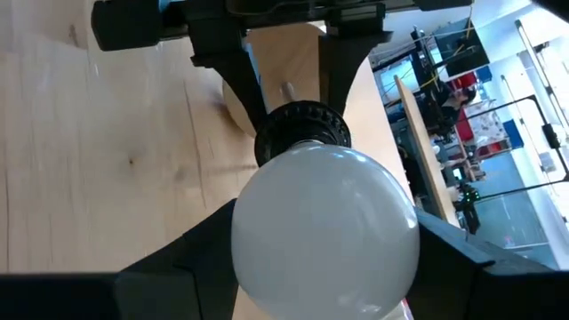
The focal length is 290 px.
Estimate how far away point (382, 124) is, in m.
1.120
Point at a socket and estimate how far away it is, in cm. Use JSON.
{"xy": [302, 133], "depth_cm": 15.8}
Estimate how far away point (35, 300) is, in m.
0.036
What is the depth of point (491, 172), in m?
3.500
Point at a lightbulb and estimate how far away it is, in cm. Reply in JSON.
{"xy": [324, 233], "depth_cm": 7.3}
